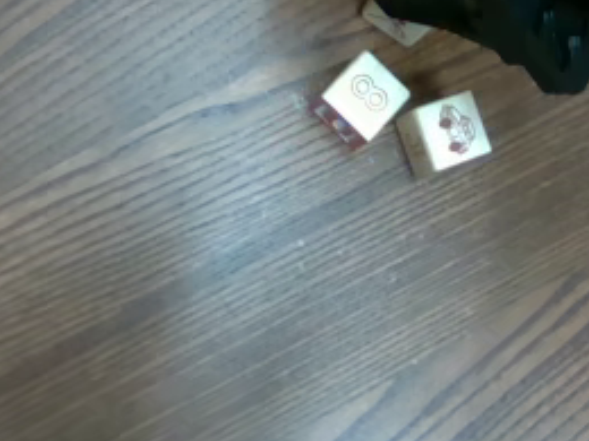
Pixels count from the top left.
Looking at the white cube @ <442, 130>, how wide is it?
Around 0.036 m.
